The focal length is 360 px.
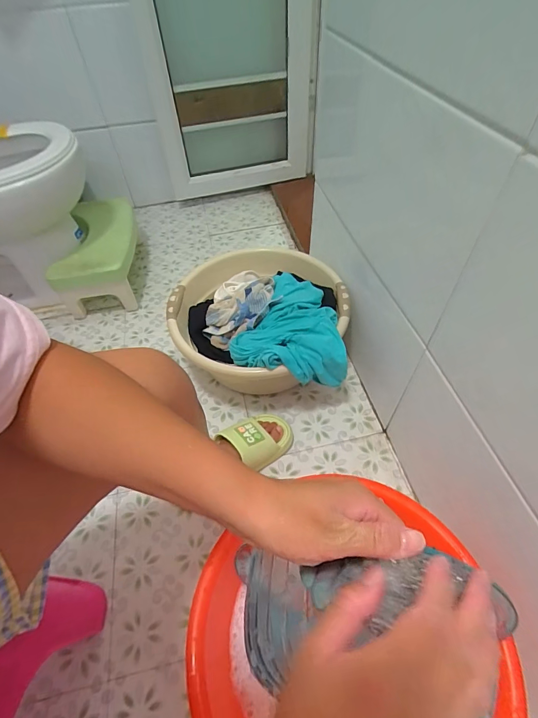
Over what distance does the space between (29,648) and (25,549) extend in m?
0.257

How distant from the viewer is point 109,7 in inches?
47.95

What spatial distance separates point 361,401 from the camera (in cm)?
86.9

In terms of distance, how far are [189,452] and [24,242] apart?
1153 mm

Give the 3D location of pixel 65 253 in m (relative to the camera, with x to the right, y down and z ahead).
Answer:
(-0.649, -0.335, 1.138)

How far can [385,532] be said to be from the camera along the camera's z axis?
22.5 centimetres

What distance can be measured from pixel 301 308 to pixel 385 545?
0.624 meters

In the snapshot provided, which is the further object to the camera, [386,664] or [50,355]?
[50,355]

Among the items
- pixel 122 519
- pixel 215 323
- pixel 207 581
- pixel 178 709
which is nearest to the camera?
pixel 207 581

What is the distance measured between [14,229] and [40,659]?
1.059 m

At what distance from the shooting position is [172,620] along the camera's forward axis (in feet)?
2.026

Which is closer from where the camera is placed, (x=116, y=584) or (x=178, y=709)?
(x=178, y=709)

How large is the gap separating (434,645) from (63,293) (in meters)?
1.132

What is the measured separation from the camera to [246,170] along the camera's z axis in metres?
1.420

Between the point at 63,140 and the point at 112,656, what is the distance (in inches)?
46.70

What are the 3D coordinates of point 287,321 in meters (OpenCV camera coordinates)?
(0.042, -0.084, 0.797)

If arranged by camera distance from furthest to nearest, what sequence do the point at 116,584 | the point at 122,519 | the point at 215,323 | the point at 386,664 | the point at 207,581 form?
the point at 215,323, the point at 122,519, the point at 116,584, the point at 207,581, the point at 386,664

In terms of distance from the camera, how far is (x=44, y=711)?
0.557 meters

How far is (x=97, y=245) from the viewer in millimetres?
1118

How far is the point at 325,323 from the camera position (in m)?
0.750

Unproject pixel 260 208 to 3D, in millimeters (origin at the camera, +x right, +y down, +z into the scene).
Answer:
(-33, -615, 1461)

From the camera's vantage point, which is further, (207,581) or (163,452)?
(207,581)

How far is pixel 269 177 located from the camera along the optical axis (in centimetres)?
147.8
